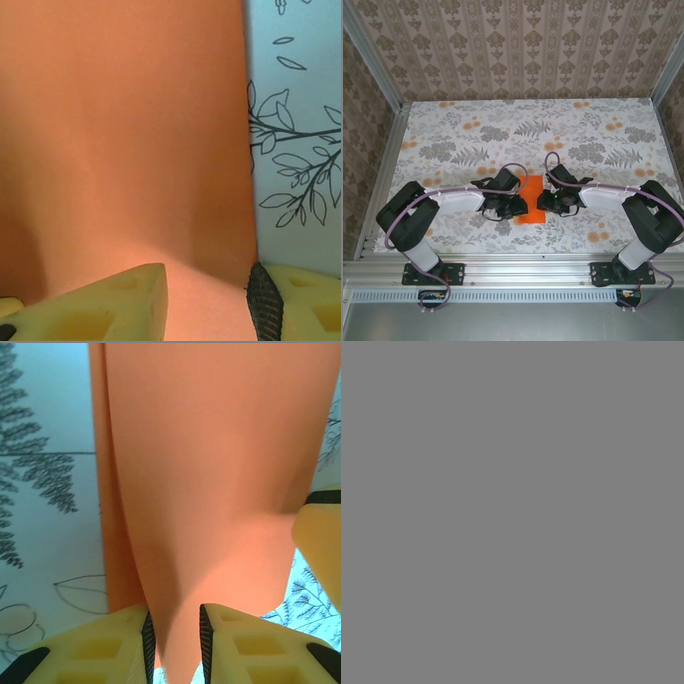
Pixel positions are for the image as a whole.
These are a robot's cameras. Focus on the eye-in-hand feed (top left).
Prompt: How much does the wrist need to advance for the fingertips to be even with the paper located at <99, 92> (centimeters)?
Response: 2.3 cm

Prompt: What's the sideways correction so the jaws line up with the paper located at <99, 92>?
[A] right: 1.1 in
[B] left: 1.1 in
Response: [B]

